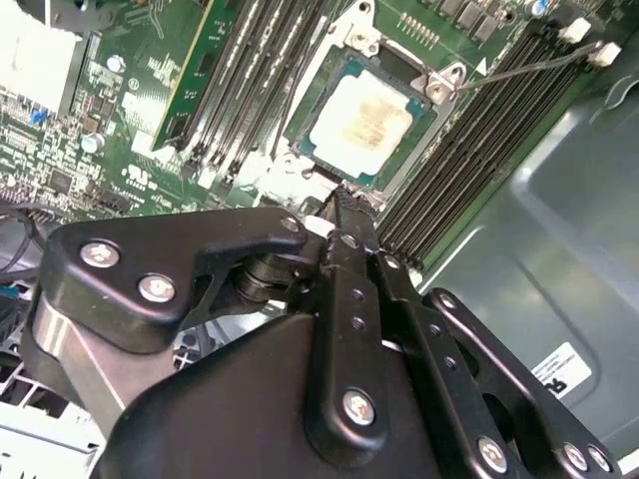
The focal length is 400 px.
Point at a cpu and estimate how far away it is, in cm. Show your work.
Pixel: (361, 122)
Edges: (335, 165), (387, 85)
Size in the image = sqrt((387 - 335)^2 + (165 - 85)^2) = 95 px
Real size ≈ 4.8 cm
Depth = focal length * real size / size in the image = 400 * 4.8 / 95 = 20.2 cm
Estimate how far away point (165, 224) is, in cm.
8.6
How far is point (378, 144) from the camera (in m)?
0.21
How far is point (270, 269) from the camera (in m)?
0.11
